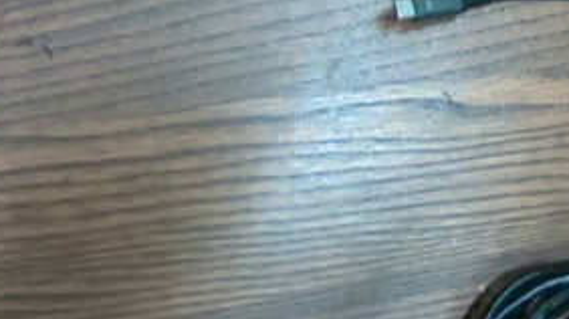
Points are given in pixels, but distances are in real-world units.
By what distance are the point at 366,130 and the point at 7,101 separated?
12.3 centimetres

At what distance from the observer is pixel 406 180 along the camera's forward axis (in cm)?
25.2

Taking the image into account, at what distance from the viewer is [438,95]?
25.3 cm

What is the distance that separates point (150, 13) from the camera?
248mm

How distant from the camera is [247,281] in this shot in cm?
24.9

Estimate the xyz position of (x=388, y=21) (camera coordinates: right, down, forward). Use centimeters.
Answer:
(4.0, -5.4, 25.3)

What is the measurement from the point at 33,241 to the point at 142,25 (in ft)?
0.27

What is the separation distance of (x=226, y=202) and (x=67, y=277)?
59 mm

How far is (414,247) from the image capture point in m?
0.25

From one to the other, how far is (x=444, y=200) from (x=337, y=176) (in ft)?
0.14

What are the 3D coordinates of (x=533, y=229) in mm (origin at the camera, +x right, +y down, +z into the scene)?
(101, 29, 255)

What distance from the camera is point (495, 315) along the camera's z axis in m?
0.24

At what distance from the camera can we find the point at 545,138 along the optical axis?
25.5cm

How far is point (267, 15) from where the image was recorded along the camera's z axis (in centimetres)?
25.0

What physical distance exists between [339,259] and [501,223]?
0.07 meters

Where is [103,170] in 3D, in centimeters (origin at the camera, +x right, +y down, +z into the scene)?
(-6.1, 0.4, 24.7)

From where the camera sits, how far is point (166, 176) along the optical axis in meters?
0.25
